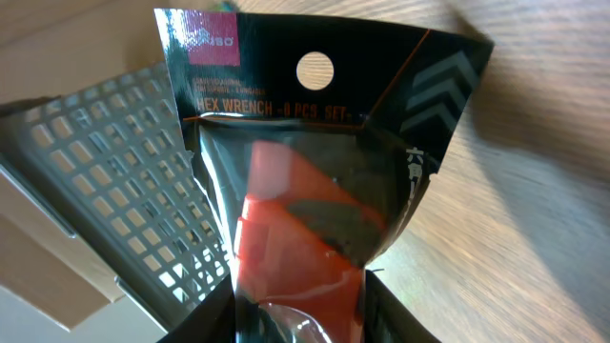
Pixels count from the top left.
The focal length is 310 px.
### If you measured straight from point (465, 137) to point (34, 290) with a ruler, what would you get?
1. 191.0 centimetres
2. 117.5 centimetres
2. 117.5 centimetres

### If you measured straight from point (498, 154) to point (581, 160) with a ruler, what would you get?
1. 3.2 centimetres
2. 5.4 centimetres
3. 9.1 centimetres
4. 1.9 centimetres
4. 1.9 centimetres

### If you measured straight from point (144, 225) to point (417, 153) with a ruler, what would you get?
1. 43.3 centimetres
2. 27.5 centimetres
1. 43.3 centimetres

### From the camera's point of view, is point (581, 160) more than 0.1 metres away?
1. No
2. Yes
1. No

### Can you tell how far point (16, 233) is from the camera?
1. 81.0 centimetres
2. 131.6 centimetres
1. 81.0 centimetres

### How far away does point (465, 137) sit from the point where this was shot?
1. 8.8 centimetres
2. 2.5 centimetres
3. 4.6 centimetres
1. 8.8 centimetres

